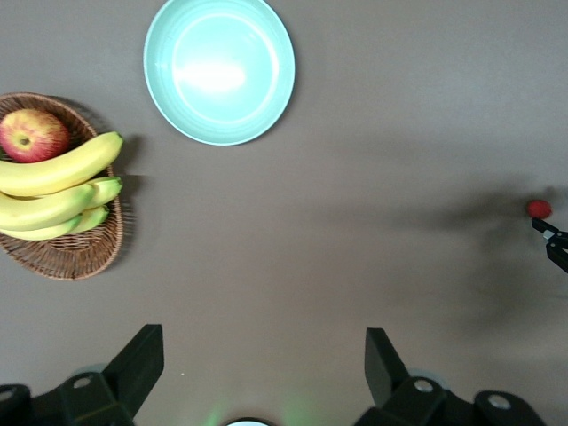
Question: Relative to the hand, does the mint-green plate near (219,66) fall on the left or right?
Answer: Left

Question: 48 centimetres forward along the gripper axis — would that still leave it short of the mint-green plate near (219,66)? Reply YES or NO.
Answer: NO

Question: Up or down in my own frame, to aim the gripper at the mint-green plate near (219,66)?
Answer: Up

